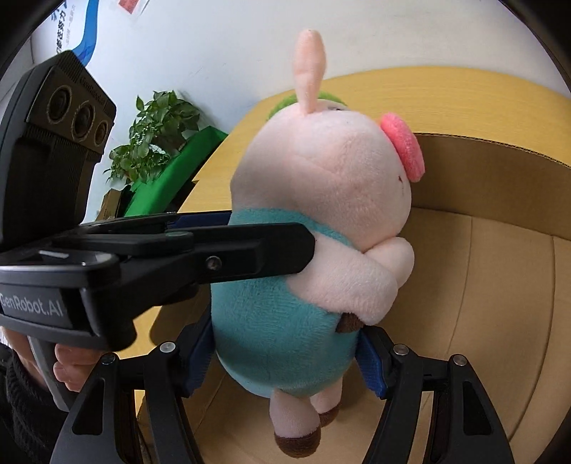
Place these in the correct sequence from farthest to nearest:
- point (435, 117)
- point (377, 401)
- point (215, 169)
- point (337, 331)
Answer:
point (215, 169)
point (435, 117)
point (377, 401)
point (337, 331)

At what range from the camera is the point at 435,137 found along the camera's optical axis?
10.3 centimetres

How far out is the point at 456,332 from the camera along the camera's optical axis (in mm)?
106

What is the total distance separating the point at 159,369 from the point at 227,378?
0.494 ft

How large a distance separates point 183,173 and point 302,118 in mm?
954

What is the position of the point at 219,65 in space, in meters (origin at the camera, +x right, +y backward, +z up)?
(-0.227, -0.564, 0.645)

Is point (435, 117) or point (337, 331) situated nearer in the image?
point (337, 331)

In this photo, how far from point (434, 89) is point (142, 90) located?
4.123ft

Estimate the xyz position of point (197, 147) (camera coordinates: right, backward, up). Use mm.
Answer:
(-397, -894, 455)

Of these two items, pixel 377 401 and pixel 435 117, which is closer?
pixel 377 401

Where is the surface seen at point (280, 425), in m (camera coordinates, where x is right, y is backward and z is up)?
(-0.001, -0.079, -0.087)

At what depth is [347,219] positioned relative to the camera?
7.8 cm

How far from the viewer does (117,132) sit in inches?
48.57

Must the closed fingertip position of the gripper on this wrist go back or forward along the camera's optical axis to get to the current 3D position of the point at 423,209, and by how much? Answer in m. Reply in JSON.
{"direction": "forward", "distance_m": 0.034}

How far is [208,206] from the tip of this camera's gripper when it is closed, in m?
0.318

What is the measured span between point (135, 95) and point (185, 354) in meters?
1.395

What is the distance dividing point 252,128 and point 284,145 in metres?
0.510

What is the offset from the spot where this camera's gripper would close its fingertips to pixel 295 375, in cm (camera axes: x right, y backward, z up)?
(0.4, 4.6, -2.0)

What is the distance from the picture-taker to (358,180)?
73 mm

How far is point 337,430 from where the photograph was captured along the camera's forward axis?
11.3 cm

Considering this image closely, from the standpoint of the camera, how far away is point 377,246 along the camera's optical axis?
0.085 m

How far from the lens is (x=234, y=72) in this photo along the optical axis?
1.911ft

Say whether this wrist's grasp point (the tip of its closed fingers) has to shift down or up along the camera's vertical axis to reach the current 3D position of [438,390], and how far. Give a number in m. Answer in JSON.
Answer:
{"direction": "down", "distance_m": 0.022}

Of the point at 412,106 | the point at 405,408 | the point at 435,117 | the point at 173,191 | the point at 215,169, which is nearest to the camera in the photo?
the point at 405,408

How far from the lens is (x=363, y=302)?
0.235ft

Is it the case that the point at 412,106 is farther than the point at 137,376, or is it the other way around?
the point at 412,106

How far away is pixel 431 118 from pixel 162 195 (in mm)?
943
